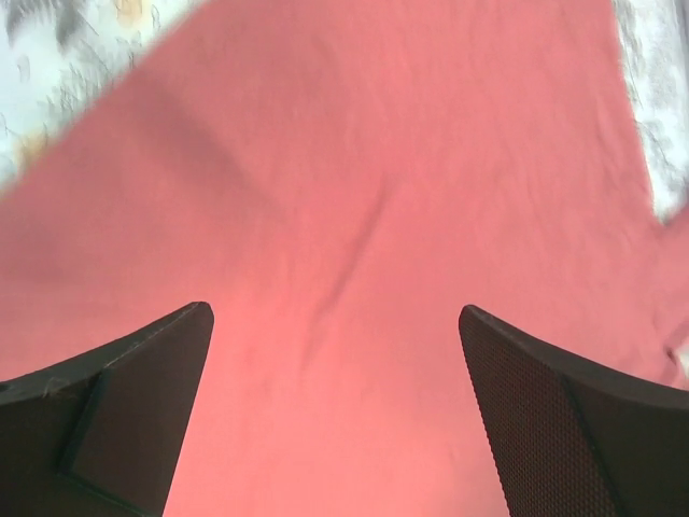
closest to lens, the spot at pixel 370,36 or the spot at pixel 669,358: the spot at pixel 370,36
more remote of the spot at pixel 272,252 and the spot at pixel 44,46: the spot at pixel 272,252
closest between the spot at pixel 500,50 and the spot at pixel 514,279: the spot at pixel 500,50
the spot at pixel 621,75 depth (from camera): 35 centimeters
